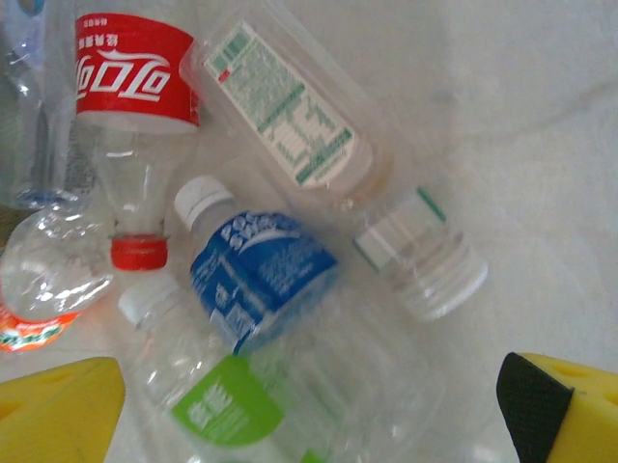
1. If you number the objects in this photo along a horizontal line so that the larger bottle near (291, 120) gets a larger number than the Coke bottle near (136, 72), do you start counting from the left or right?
Left
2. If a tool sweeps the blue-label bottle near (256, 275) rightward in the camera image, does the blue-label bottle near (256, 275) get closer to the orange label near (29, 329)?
No
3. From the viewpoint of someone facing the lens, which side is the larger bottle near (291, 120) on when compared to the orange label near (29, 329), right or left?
Left
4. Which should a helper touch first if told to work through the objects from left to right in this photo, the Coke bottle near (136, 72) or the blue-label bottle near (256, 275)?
The Coke bottle
